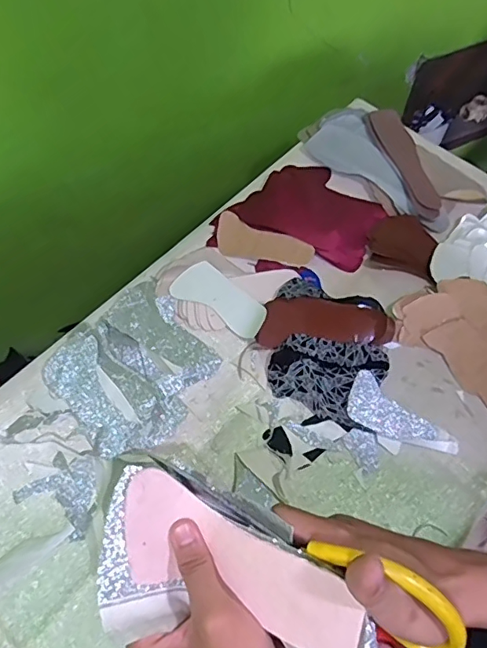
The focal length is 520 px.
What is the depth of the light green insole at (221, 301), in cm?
80.1
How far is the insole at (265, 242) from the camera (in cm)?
86.5
